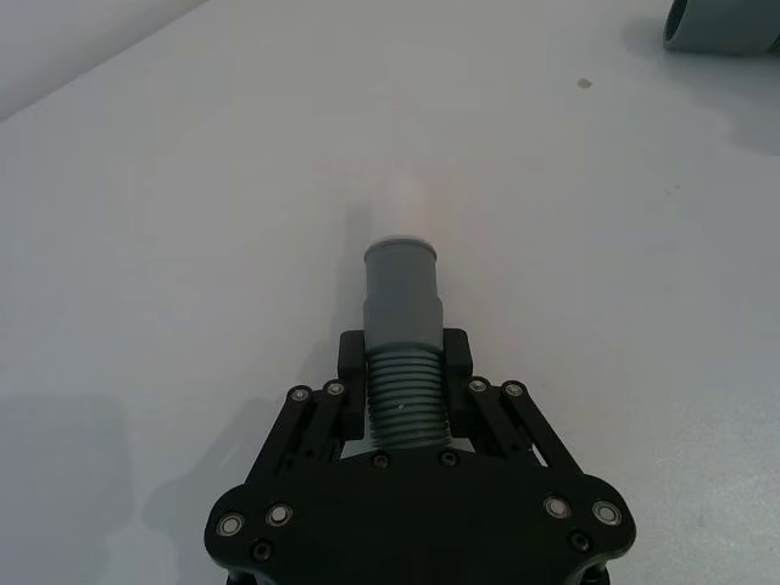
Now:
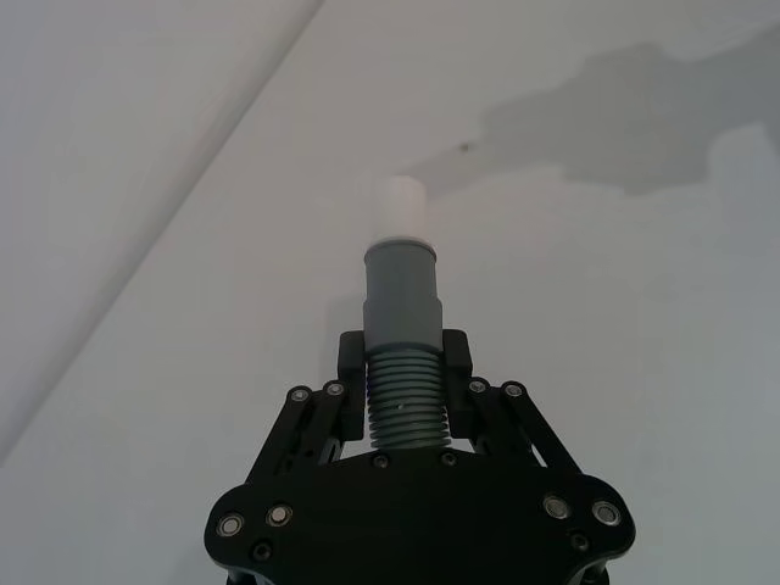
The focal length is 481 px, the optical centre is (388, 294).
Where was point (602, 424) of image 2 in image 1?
[680, 463]
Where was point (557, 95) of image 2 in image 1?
[723, 78]
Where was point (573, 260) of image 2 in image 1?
[692, 263]
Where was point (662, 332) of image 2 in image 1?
[772, 384]
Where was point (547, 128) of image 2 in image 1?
[702, 108]
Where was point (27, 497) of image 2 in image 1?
out of view
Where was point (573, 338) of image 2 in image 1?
[672, 350]
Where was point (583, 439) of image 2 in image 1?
[654, 472]
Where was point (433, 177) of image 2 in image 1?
[559, 102]
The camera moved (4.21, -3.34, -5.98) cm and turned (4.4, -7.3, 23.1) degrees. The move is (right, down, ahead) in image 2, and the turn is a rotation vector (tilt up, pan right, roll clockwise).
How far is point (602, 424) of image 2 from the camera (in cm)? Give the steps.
Same point in image 1: (680, 463)
Lens distortion: small
Without the rotation = (680, 463) rotated by (-4.4, 7.3, -23.1) degrees = (836, 365)
Disparity in x = 836 - 602 = 234 px
Pixels from centre = 836 - 388 = 448 px
Depth = (focal length * move right - pixels from centre * move ahead) / disparity = (481 * 4.21 - 448 * (-5.98)) / 234 = (2025.01 - (-2679.04)) / 234 = 4704.05 / 234 = 20.1 cm
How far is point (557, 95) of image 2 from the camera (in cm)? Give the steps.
Same point in image 1: (723, 78)
Lens distortion: small
Without the rotation = (723, 78) rotated by (-4.4, 7.3, -23.1) degrees = (689, -26)
Disparity in x = 689 - 557 = 132 px
Pixels from centre = 689 - 388 = 301 px
Depth = (focal length * move right - pixels from centre * move ahead) / disparity = (481 * 4.21 - 301 * (-5.98)) / 132 = (2025.01 - (-1799.98)) / 132 = 3824.99 / 132 = 29.0 cm
